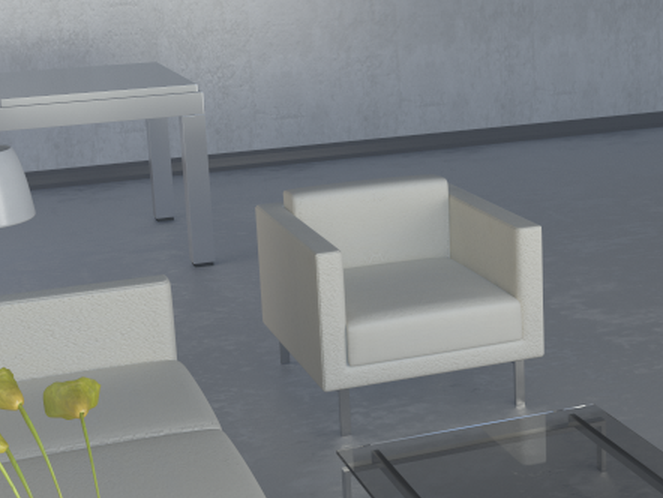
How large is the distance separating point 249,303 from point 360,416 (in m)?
1.45

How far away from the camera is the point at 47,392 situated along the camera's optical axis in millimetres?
1973

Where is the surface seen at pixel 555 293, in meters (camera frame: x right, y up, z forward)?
(0.94, -0.19, 5.55)

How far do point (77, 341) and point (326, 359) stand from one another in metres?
0.76

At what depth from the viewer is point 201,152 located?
6.19 metres

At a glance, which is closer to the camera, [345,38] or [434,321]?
[434,321]

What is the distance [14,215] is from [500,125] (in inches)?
220

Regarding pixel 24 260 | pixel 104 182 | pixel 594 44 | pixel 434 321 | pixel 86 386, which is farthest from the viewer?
pixel 594 44

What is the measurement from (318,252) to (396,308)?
0.32 metres

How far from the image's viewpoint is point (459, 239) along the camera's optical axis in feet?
15.3

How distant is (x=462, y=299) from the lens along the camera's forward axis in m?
4.21

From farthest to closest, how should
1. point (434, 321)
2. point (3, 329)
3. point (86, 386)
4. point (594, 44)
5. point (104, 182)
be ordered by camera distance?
point (594, 44), point (104, 182), point (434, 321), point (3, 329), point (86, 386)

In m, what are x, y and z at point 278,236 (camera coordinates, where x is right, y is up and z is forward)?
(-0.17, 0.04, 4.45)

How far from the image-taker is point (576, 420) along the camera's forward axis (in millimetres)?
3663

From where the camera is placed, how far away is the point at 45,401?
1.99 metres

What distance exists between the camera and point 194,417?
11.1 feet

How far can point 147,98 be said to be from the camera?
6071 millimetres

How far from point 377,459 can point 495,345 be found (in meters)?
0.88

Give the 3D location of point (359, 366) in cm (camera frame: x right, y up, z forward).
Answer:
(9, -36, 413)

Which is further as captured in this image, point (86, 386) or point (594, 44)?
point (594, 44)

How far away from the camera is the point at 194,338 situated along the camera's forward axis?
5251mm

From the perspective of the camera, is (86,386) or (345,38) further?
(345,38)

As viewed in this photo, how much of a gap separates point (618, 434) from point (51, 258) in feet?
12.4
